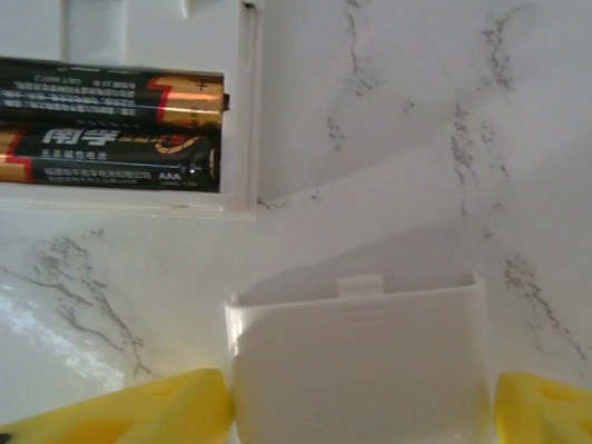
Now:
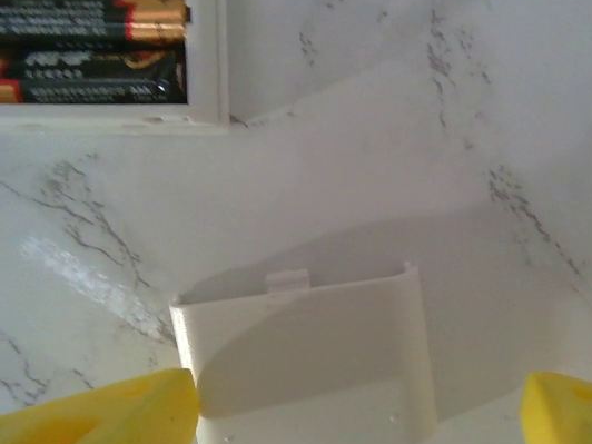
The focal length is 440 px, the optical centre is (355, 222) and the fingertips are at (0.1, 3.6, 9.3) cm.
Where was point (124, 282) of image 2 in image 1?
[123, 369]
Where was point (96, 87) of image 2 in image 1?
[120, 170]
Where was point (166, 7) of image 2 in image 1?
[203, 92]
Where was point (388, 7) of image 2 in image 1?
[415, 98]
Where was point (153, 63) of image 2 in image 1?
[185, 149]
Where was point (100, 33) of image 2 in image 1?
[128, 114]
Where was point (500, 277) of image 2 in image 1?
[512, 362]
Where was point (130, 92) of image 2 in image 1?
[158, 177]
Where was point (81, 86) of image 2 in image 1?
[104, 168]
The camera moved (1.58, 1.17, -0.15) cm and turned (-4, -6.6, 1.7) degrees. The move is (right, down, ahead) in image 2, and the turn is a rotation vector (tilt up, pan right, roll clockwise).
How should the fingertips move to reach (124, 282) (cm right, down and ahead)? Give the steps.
Match in image 1: (123, 369)
Lens distortion: small
Without the rotation = (123, 369) rotated by (4, 6.6, -1.7) degrees = (192, 335)
Disparity in x = 192 - 124 = 68 px
Pixels from centre = 192 - 355 = -163 px
Depth = (focal length * move right - pixels from centre * move ahead) / disparity = (440 * 1.58 - (-163) * (-0.15)) / 68 = (695.2 - 24.45) / 68 = 670.75 / 68 = 9.9 cm
Right of the camera = (x - centre x) * depth / focal length = (124 - 355) * 9.9 / 440 = -5.2 cm
Down from the camera = (y - centre y) * depth / focal length = (282 - 222) * 9.9 / 440 = 1.4 cm
Offset = (right, down, depth) - fingertips = (-5.2, 1.4, 9.9) - (0.1, 3.6, 9.3) = (-5.3, -2.2, 0.6) cm
Between the fingers? no
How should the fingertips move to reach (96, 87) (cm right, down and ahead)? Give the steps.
Match in image 1: (120, 170)
Lens distortion: small
Without the rotation = (120, 170) rotated by (4, 6.6, -1.7) degrees = (178, 148)
Disparity in x = 178 - 96 = 82 px
Pixels from centre = 178 - 355 = -177 px
Depth = (focal length * move right - pixels from centre * move ahead) / disparity = (440 * 1.58 - (-177) * (-0.15)) / 82 = (695.2 - 26.55) / 82 = 668.65 / 82 = 8.2 cm
Right of the camera = (x - centre x) * depth / focal length = (96 - 355) * 8.2 / 440 = -4.8 cm
Down from the camera = (y - centre y) * depth / focal length = (87 - 222) * 8.2 / 440 = -2.5 cm
Offset = (right, down, depth) - fingertips = (-4.8, -2.5, 8.2) - (0.1, 3.6, 9.3) = (-4.9, -6.1, -1.1) cm
Between the fingers? no
